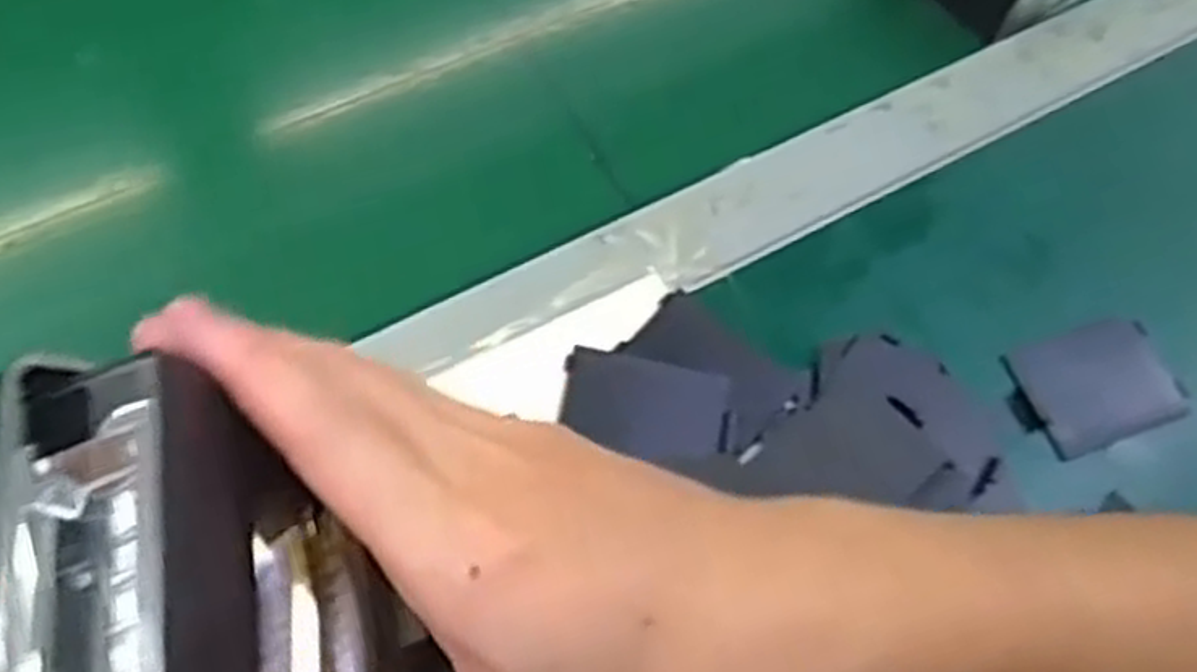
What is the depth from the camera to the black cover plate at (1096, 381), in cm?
44.2
